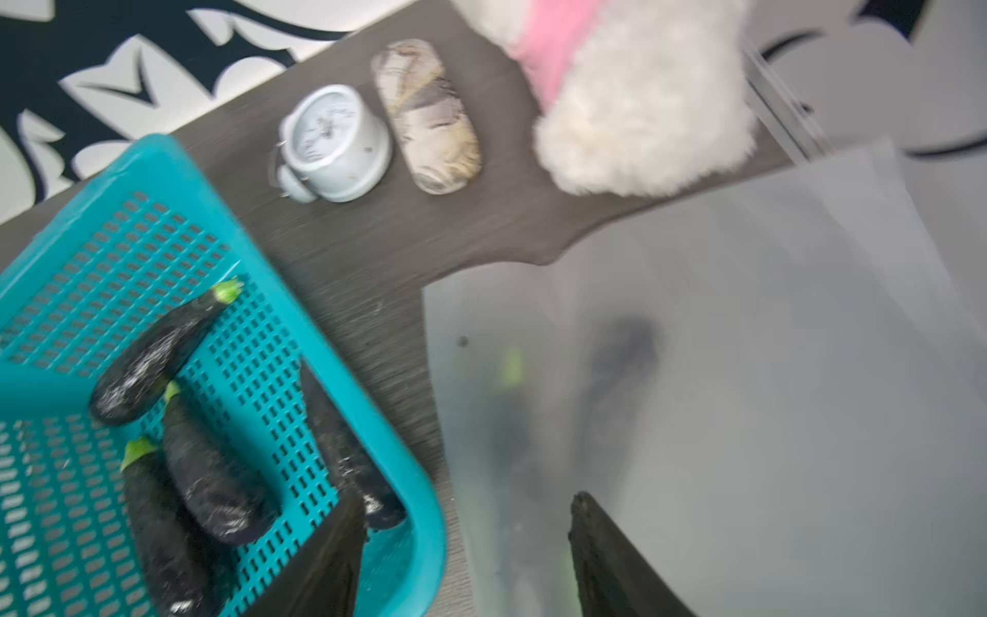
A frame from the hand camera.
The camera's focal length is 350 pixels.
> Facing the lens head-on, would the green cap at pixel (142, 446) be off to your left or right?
Right
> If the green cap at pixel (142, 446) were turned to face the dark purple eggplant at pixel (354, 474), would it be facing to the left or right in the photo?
Right
